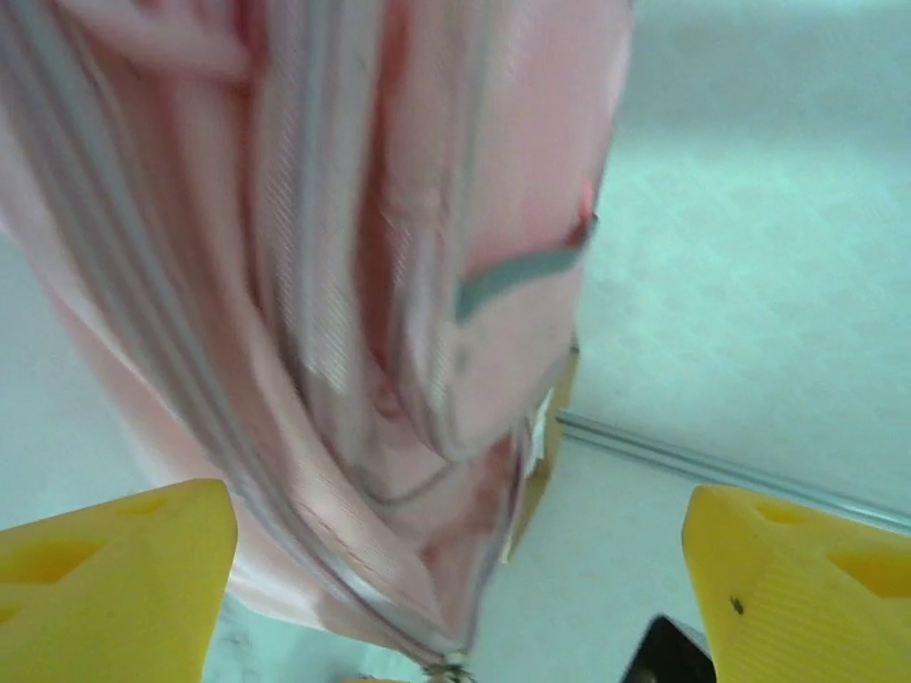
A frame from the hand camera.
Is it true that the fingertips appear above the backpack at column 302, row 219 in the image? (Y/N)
N
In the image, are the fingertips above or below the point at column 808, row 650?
above
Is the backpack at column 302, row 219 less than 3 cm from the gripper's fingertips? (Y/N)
N
